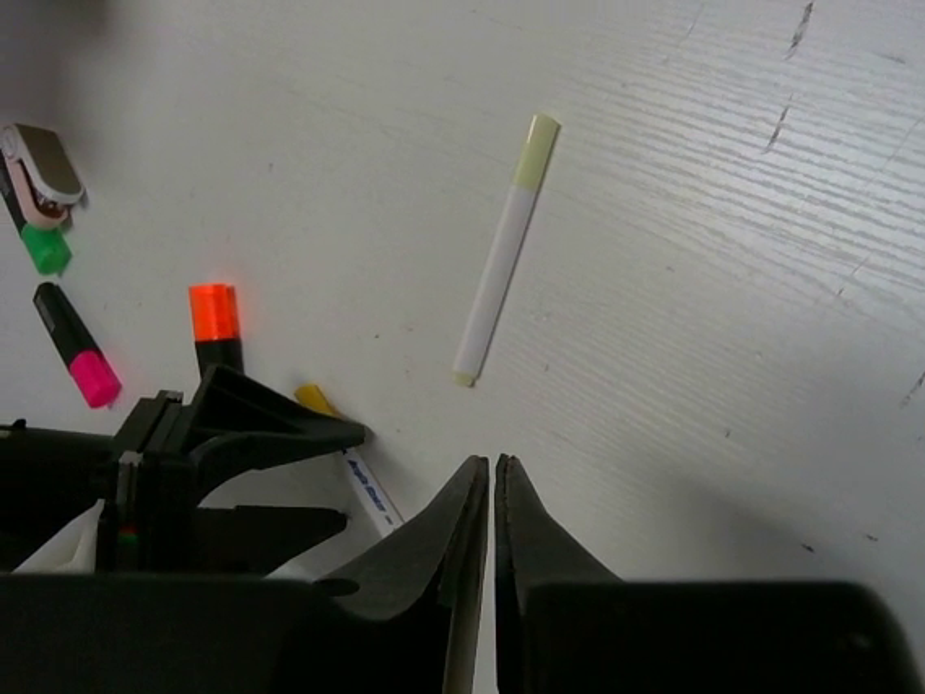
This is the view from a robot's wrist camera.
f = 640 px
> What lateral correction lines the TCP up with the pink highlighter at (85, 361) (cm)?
29.7 centimeters left to line up with the pink highlighter at (85, 361).
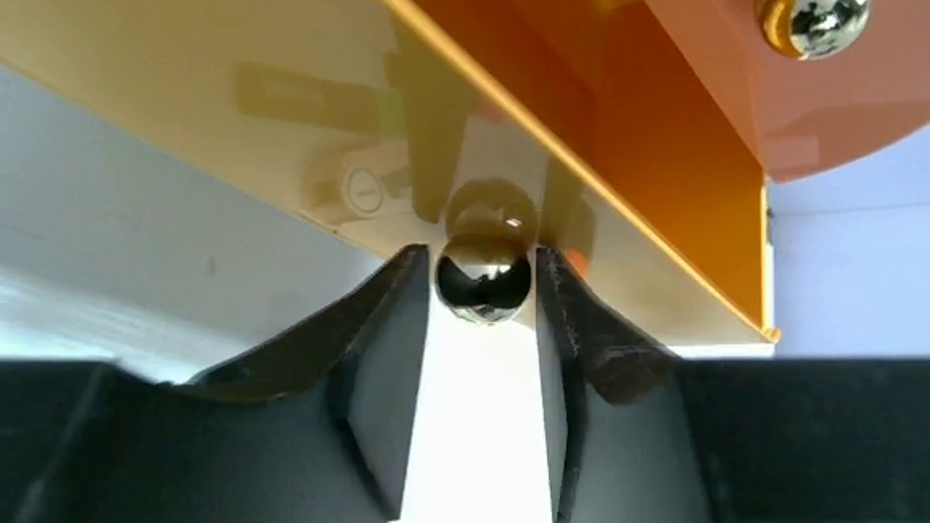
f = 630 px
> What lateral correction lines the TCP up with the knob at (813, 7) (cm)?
6.8 centimeters right to line up with the knob at (813, 7).
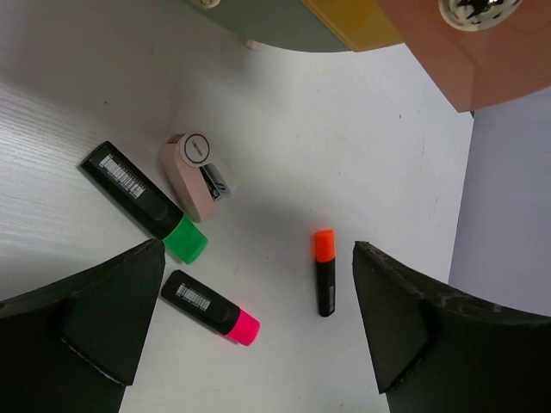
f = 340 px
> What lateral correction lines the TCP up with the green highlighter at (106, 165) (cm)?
9.8 centimeters left to line up with the green highlighter at (106, 165).
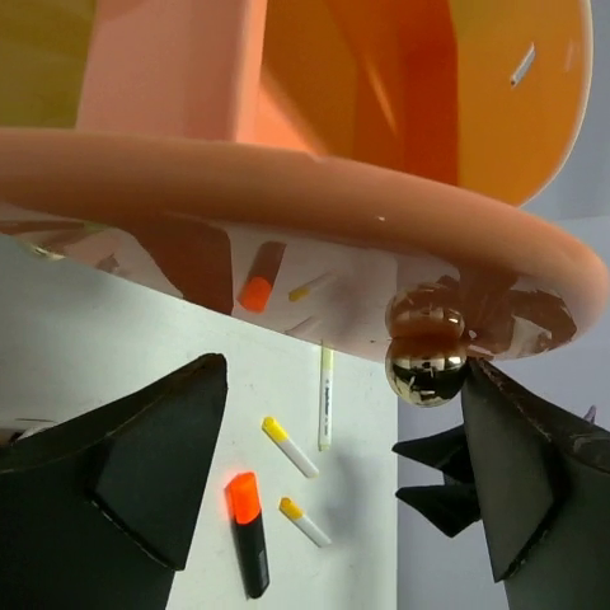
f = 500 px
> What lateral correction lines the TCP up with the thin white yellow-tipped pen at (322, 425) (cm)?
3.9 centimeters left to line up with the thin white yellow-tipped pen at (322, 425).
